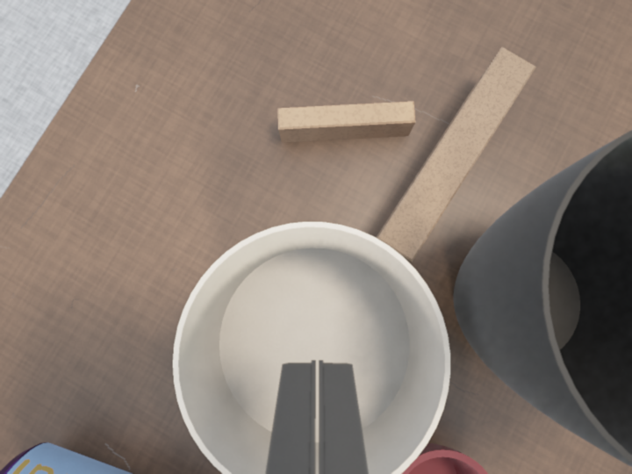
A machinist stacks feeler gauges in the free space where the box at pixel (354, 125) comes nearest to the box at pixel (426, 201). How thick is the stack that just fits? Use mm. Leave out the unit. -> 15
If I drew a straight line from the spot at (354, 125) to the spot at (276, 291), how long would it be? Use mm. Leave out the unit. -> 90
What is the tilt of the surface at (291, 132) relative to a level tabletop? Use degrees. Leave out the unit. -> 88
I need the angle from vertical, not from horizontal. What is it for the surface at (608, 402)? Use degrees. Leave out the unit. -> 8
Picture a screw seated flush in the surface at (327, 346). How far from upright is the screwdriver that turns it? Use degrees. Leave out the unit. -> 0
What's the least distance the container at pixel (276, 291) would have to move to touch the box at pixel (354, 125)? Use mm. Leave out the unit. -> 56
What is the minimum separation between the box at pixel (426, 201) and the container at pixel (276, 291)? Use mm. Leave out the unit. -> 6
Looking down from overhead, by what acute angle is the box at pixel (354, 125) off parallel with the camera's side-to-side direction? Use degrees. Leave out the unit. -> 3
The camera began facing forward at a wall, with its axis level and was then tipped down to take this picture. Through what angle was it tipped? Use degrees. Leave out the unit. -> 82
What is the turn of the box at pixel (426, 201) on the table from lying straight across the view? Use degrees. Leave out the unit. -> 57
